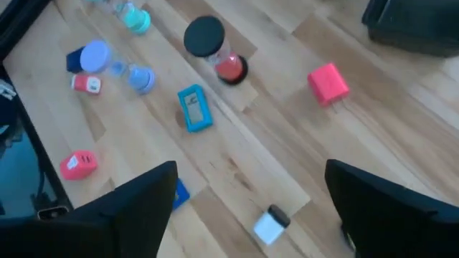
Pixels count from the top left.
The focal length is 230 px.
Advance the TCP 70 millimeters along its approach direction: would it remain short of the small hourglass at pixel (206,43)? yes
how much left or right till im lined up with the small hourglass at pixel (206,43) 4.0 centimeters left
